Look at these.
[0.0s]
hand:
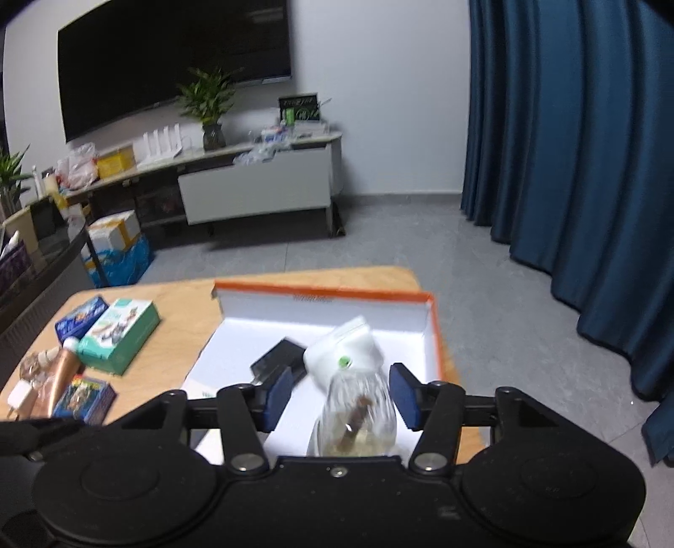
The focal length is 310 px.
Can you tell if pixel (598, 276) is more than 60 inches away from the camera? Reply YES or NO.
NO
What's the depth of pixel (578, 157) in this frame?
27.5 inches
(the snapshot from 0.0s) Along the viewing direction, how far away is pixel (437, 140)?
53.4 inches
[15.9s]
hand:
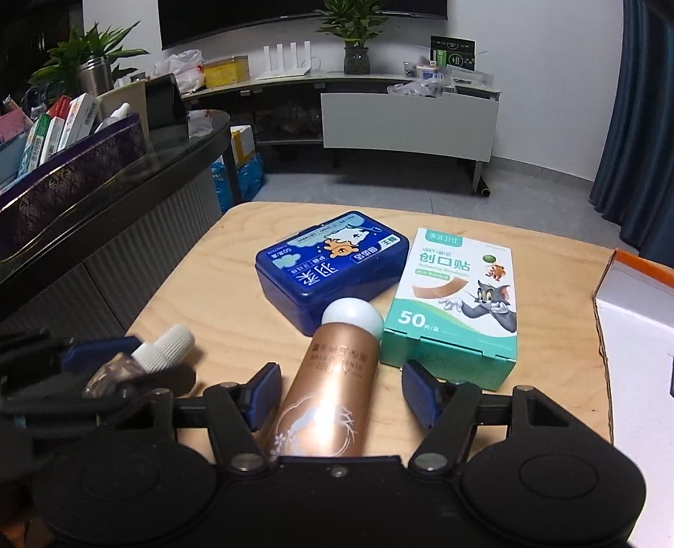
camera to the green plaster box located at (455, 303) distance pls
5.8 inches
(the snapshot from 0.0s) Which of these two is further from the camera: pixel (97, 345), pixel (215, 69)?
pixel (215, 69)
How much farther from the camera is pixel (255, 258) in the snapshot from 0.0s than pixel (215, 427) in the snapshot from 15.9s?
43.6 inches
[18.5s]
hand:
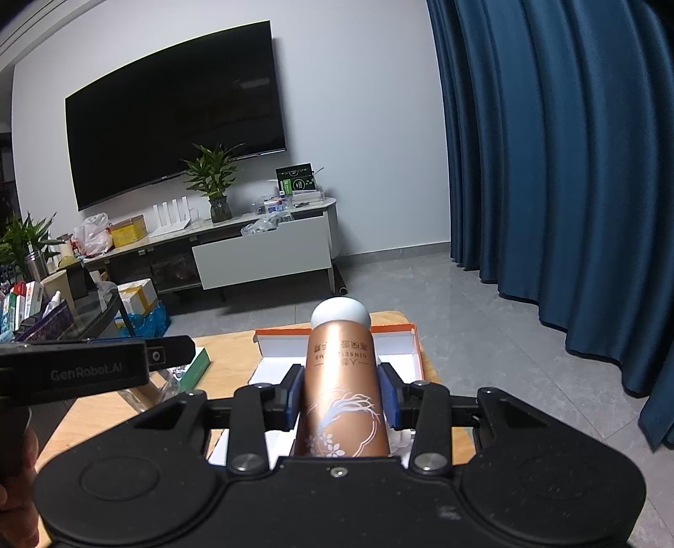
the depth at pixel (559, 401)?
26.1 inches
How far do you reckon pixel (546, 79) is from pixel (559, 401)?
39.0 inches
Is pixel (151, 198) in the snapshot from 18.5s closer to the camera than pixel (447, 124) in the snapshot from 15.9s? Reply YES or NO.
NO
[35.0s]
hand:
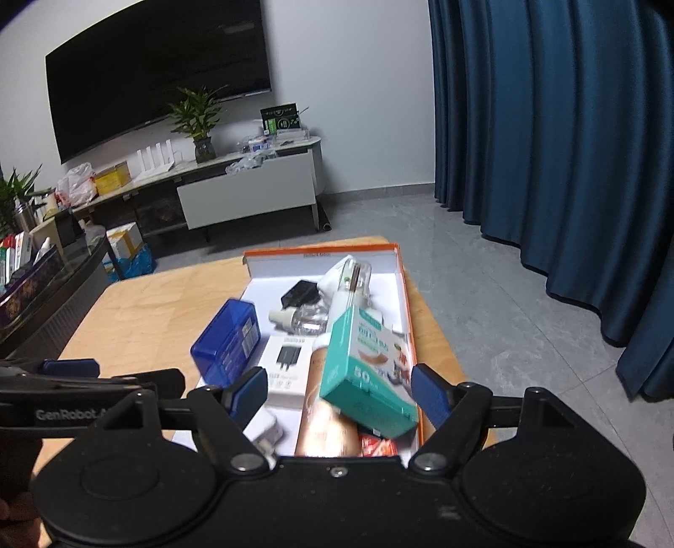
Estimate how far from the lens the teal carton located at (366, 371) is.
7.8 inches
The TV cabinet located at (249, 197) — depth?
47.1 inches
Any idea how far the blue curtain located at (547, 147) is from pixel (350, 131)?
40.1 inches
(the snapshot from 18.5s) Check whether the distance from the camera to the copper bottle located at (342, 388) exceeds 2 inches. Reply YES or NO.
YES
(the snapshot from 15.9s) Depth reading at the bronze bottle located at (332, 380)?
4.9 inches
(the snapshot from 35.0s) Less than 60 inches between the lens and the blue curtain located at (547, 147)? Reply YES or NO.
YES
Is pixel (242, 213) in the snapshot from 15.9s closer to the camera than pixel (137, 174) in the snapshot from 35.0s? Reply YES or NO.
YES
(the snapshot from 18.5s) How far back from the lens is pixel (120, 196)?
55.4 inches
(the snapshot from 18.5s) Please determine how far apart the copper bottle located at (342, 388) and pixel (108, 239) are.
66.7 inches
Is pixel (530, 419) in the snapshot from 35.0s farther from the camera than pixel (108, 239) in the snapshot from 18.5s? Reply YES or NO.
NO
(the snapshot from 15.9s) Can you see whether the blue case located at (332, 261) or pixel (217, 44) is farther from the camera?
pixel (217, 44)
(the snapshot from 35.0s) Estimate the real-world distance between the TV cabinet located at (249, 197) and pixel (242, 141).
13.8 inches
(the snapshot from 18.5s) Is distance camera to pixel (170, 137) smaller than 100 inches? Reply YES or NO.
YES
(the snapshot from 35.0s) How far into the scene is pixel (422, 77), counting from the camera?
51.3 inches
